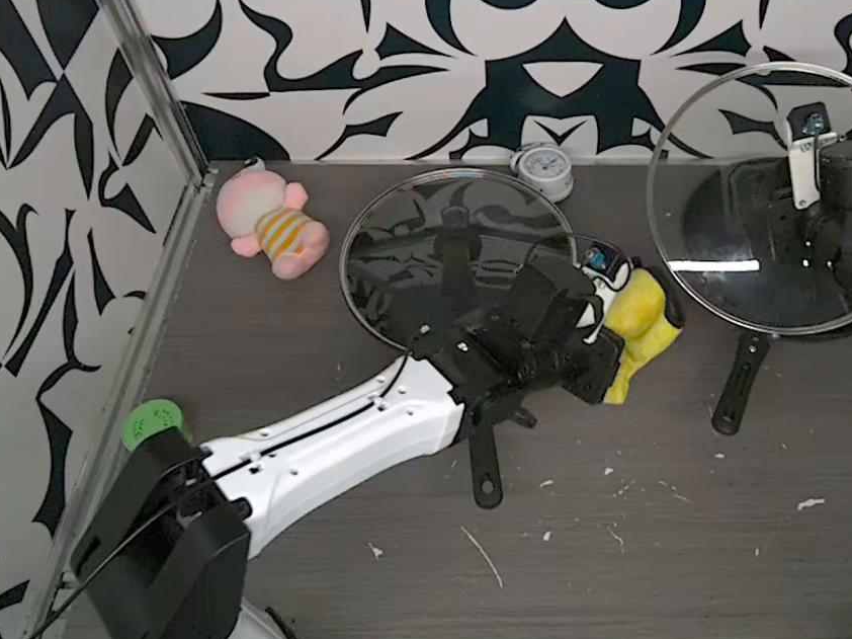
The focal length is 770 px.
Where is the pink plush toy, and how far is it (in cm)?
(265, 214), 108.0 cm
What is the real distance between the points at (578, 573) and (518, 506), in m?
0.103
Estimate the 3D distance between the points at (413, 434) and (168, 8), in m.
0.799
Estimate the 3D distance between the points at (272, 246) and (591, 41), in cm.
54.0
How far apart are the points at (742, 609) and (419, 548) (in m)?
0.355
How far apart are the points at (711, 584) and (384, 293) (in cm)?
62.5
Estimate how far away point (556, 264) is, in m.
0.652
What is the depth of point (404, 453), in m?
0.541
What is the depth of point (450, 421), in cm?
55.6
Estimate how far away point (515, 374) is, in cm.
62.4
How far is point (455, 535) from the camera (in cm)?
86.7
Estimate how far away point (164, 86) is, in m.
1.131
